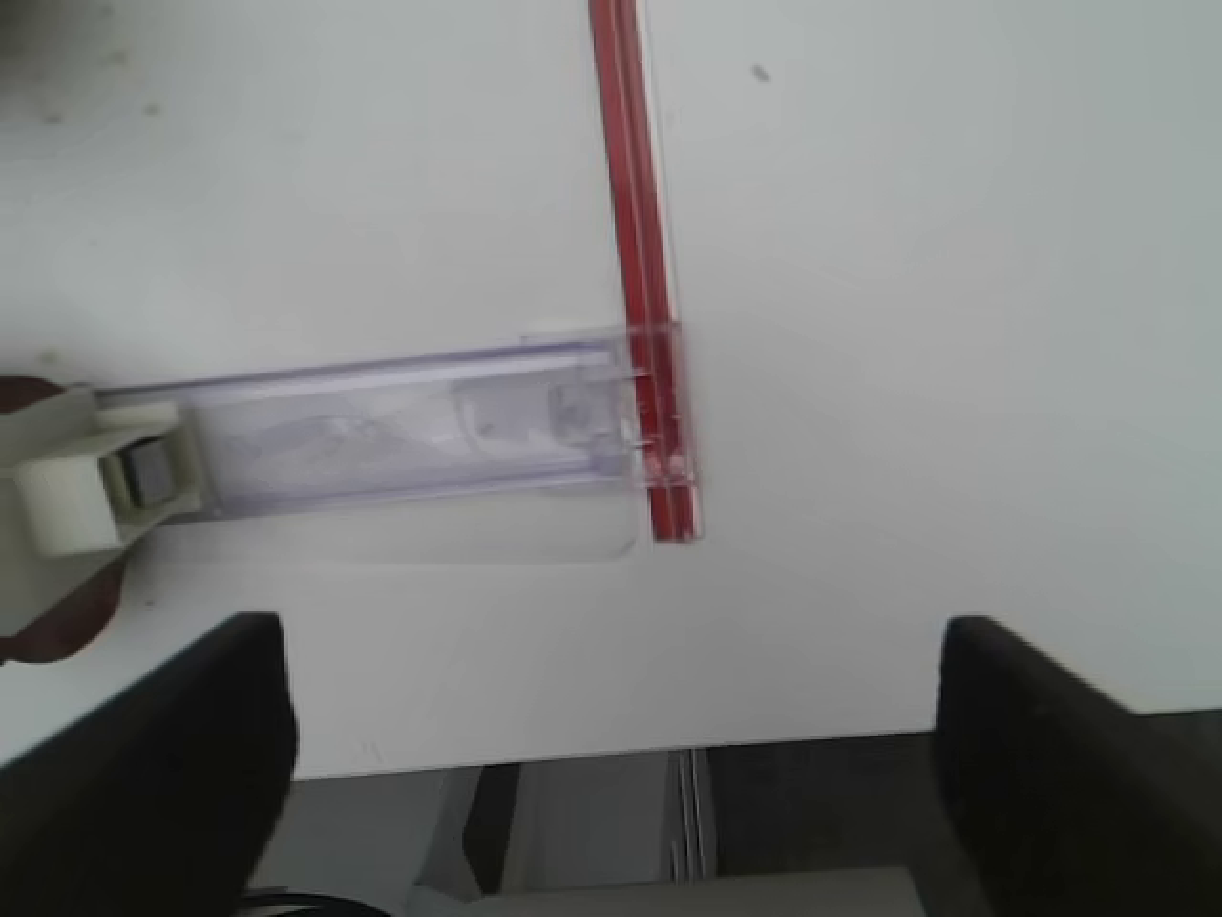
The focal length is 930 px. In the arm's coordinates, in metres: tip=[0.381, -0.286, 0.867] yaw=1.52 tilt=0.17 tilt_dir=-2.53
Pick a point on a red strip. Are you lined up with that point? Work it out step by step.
Red strip: pixel (652, 400)
Spot straight below the gripper: (658, 462)
Offset right in the image ≈ -0.003 m
Offset up in the image ≈ 0.015 m
Image right, in the arm's axes = (cos(yaw), sin(yaw)) = (cos(1.52), sin(1.52)) = (0.051, 0.999)
Image up, in the arm's axes = (-sin(yaw), cos(yaw)) = (-0.999, 0.051)
Move = offset right × image right + offset up × image up = -0.003 × (0.051, 0.999) + 0.015 × (-0.999, 0.051) = (-0.015, -0.002) m
Goal = tip + move = (0.381, -0.286) + (-0.015, -0.002) = (0.366, -0.288) m
Length of the move = √((-0.015)² + (-0.002)²) = 0.015 m
Lined up (within 0.02 m)? 0.015 < 0.02, so yes
